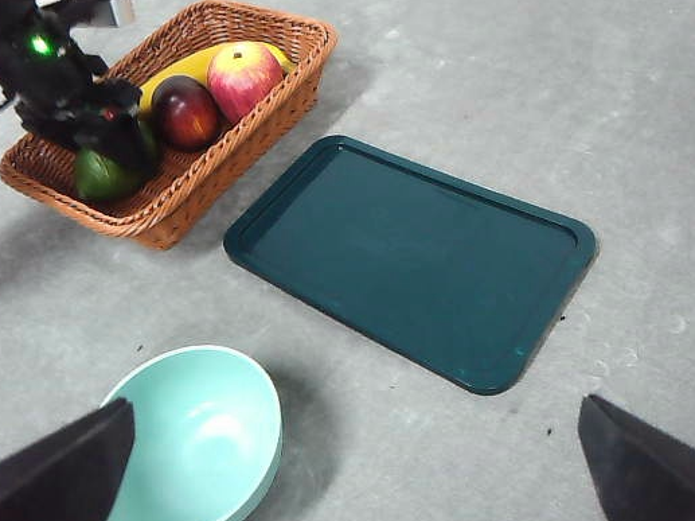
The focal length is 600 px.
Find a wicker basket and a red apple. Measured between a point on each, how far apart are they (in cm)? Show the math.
Wicker basket: pixel (159, 214), depth ~ 46.1 cm
Red apple: pixel (245, 70), depth ~ 52.2 cm
Gap in the image plane ~ 14.0 cm
Depth gap = 52.2 - 46.1 = 6.1 cm
Total distance = sqrt(gap in the image plane**2 + depth gap**2) = sqrt(14.0**2 + 6.1**2) = 15.3 cm
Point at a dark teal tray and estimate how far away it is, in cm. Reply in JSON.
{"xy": [448, 271], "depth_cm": 45.9}
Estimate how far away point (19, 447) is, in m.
0.426
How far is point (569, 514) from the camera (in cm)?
34.7
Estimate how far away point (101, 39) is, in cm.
75.4
